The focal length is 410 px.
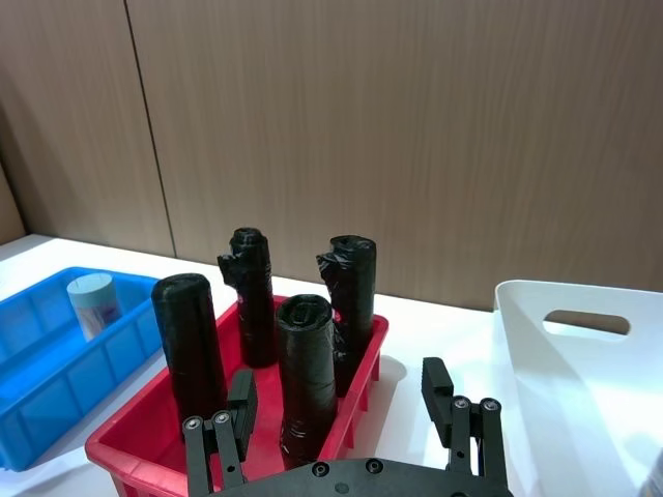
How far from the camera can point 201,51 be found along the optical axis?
0.58m

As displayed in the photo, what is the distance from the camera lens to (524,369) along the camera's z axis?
44.4cm

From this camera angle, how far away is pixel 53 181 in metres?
0.79

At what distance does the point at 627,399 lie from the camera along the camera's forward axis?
41.1 cm

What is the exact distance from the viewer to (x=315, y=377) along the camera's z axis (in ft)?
0.95

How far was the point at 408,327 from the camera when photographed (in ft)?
1.80

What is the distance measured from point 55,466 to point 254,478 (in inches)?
7.11

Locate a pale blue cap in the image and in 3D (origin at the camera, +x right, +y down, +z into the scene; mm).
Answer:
[89, 301], at (-284, 62, 479)

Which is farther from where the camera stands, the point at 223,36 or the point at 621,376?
the point at 223,36

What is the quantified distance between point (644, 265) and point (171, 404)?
54.4cm

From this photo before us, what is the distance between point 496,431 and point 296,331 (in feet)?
0.52

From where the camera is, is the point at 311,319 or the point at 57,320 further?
the point at 57,320

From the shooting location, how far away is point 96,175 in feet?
2.43

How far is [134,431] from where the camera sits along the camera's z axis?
0.33 metres

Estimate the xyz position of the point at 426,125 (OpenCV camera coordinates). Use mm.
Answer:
(120, -154, 507)

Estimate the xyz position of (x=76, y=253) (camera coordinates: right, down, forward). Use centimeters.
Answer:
(-49.0, 0.8, 78.2)

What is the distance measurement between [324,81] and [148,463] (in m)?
0.46

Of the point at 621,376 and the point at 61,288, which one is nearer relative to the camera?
the point at 621,376
